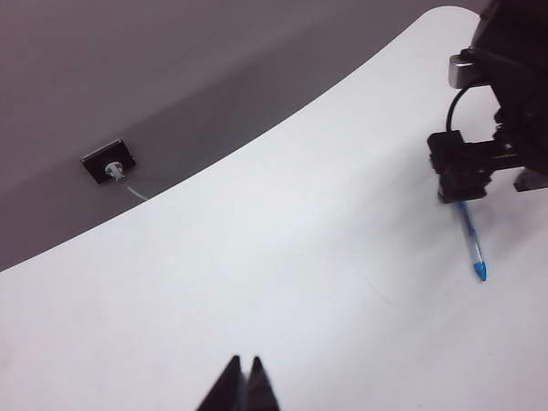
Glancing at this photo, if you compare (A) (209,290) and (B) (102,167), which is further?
(B) (102,167)

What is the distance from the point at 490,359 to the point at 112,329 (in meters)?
0.336

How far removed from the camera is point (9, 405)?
0.356 meters

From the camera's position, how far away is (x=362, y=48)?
3.482 feet

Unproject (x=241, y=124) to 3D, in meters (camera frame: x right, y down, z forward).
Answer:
(-0.079, -0.194, 1.001)

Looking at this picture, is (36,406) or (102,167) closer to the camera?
(36,406)

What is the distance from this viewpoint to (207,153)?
1009 mm

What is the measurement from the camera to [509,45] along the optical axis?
0.227 metres

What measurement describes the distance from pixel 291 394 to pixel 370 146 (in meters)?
0.276

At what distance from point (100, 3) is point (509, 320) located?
66.4 cm

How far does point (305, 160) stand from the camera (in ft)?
1.534

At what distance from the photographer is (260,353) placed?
1.207 ft

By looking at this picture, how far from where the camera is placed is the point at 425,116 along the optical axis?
49.0cm

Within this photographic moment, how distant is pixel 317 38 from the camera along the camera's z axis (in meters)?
0.939

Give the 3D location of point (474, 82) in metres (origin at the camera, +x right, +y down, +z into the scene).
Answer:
(0.168, -0.103, 0.346)

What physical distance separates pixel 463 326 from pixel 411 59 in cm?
34.0

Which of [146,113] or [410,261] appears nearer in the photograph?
[410,261]

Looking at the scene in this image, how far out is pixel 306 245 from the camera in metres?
0.416

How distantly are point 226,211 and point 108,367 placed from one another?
179mm

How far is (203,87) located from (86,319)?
0.580 metres

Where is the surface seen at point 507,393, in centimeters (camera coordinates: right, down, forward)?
(19.4, 15.6, 34.1)

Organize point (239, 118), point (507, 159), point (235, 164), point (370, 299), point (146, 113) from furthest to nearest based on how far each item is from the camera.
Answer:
point (239, 118), point (146, 113), point (235, 164), point (370, 299), point (507, 159)

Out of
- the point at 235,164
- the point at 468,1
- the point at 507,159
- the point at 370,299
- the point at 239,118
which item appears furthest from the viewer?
the point at 468,1
